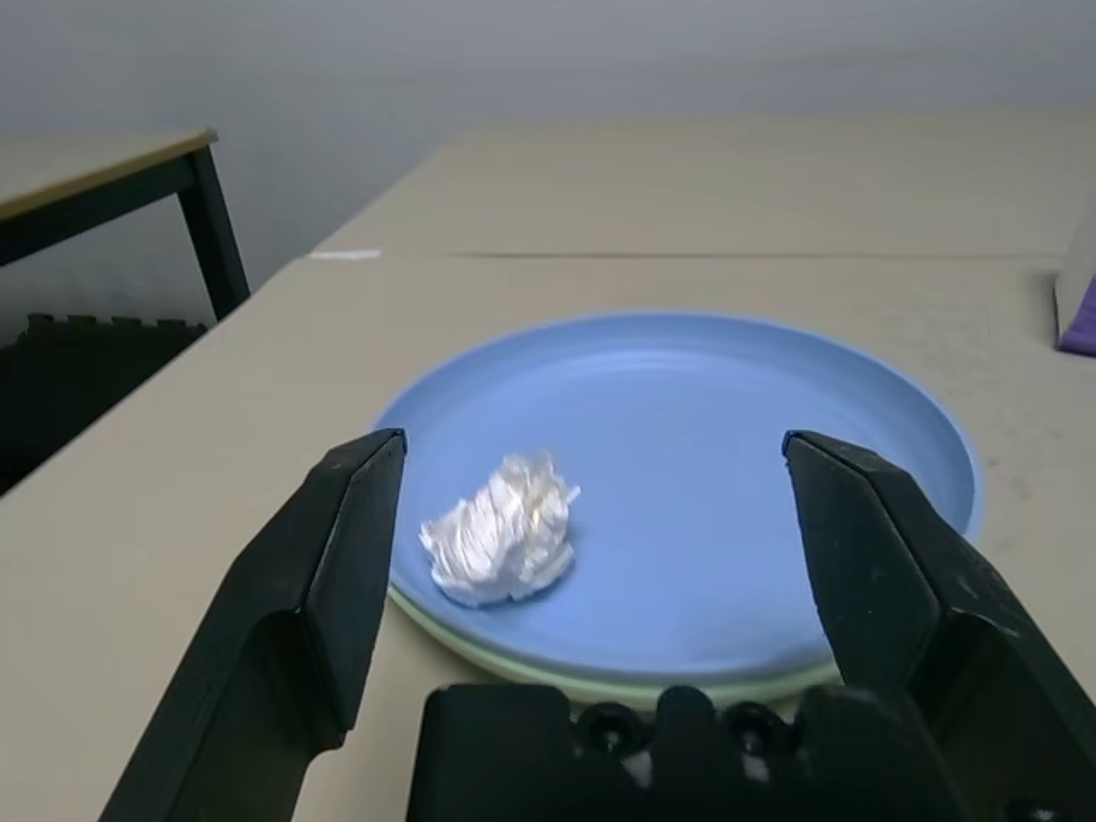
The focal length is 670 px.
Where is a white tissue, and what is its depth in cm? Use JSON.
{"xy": [500, 547], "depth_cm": 17.7}
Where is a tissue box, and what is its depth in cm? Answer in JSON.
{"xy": [1074, 290], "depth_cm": 31.8}
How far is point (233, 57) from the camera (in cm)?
124.8
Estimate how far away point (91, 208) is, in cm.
82.5
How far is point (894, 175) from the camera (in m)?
0.605
